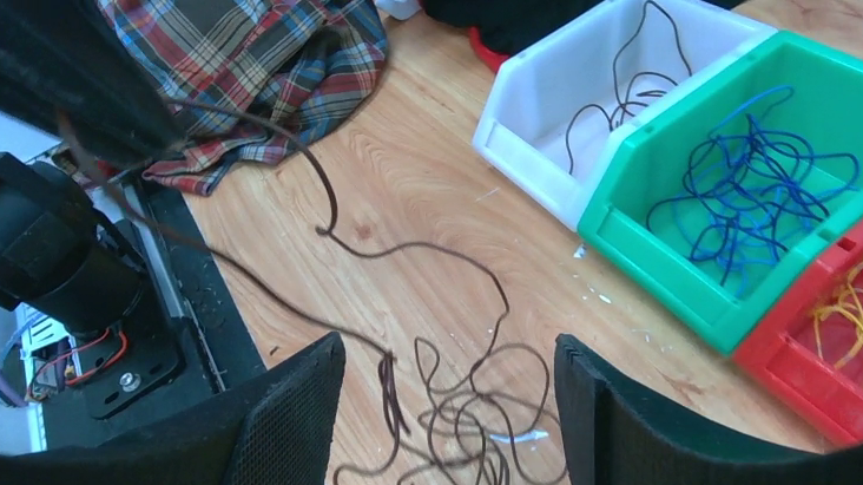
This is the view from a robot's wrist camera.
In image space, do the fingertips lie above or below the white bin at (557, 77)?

below

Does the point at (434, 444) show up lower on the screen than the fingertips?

yes

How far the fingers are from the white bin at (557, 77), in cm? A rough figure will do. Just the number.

31

